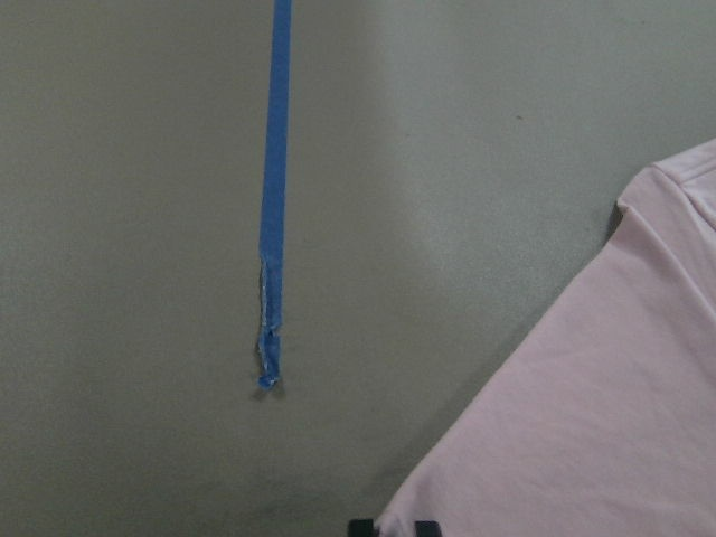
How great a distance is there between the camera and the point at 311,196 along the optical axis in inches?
9.05

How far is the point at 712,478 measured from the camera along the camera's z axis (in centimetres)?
17.4

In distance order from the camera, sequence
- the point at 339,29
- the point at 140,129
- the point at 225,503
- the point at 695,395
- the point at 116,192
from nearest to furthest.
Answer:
the point at 225,503 → the point at 695,395 → the point at 116,192 → the point at 140,129 → the point at 339,29

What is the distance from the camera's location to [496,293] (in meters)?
0.209

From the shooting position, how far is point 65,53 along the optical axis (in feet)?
0.898

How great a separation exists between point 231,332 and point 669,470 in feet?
0.526

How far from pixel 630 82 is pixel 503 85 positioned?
0.071 metres

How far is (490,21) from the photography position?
30.4 cm

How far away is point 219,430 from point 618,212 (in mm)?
192

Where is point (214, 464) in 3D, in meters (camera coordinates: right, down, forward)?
(-0.047, 0.063, 0.170)

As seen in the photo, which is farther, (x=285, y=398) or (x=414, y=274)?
(x=414, y=274)

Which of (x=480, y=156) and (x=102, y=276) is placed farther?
(x=480, y=156)

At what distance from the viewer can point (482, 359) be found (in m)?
0.194

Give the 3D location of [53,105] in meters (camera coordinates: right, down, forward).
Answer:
(-0.149, -0.081, 0.253)

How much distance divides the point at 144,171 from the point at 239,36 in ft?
0.343

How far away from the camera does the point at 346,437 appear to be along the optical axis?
17.7 cm

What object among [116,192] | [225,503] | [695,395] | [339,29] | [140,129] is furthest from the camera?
[339,29]

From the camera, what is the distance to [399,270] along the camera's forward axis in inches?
8.36

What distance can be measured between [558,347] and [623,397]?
0.091 ft

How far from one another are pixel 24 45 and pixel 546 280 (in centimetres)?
29.1

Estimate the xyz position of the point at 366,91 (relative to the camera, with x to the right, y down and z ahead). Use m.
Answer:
(0.004, -0.093, 0.267)

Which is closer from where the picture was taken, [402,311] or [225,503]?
[225,503]

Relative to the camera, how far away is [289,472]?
0.170 m
